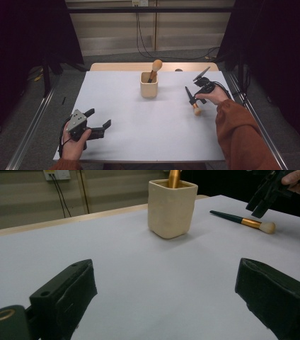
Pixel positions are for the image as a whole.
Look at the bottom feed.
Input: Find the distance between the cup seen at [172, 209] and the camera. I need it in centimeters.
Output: 29.3
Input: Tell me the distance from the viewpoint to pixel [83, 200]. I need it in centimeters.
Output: 135.0
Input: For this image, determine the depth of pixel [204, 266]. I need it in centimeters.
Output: 27.1
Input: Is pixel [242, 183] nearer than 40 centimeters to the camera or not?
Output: No.
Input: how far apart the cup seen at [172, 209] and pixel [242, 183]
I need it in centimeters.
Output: 92.2
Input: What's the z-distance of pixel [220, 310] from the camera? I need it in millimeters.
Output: 199
